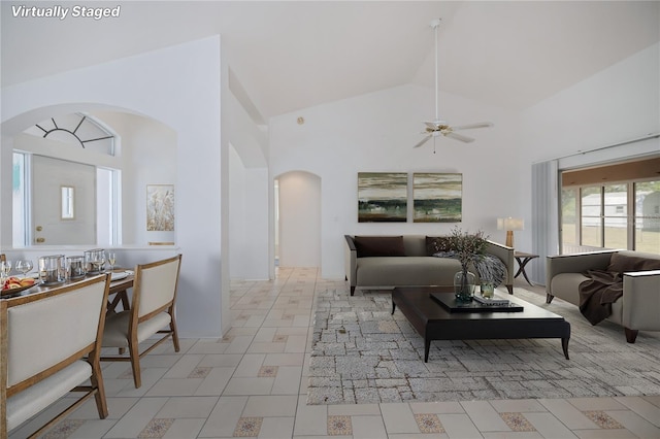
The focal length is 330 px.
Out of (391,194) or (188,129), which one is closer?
(188,129)

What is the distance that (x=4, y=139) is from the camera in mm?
3482

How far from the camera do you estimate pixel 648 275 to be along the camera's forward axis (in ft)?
9.92

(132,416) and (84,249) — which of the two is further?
(84,249)

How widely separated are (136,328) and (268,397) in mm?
1045

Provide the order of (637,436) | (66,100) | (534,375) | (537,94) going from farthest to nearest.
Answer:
(537,94) → (66,100) → (534,375) → (637,436)

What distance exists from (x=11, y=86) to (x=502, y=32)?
5510 millimetres

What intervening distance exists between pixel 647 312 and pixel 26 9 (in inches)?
227

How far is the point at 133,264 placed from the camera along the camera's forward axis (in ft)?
10.7

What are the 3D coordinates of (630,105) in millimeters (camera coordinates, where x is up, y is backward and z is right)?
(1399, -4027, 3689)

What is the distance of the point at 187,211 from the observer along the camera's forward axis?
3.31m

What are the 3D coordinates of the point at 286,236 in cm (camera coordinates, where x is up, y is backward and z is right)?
(-39, -745, -99)

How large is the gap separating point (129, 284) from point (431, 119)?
18.4 feet

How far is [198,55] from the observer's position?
328cm

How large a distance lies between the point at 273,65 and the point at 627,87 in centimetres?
441

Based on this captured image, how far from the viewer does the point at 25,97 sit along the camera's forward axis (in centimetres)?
327

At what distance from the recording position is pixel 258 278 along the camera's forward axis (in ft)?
19.9

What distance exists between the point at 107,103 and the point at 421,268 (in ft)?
14.5

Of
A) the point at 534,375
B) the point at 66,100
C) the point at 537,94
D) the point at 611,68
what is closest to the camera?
the point at 534,375

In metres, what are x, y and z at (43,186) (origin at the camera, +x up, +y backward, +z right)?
(0.46, -4.54, -3.95)

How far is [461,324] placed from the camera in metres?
2.66

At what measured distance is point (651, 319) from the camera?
3.01m

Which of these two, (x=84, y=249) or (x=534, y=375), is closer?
(x=534, y=375)
